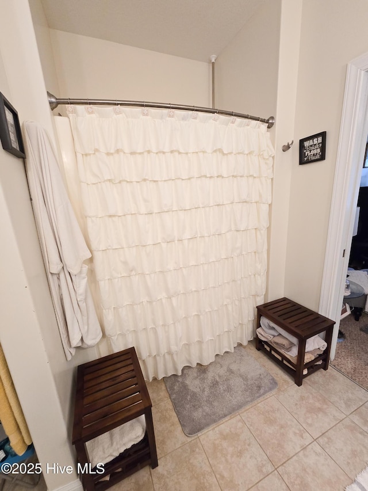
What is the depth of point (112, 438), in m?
1.026
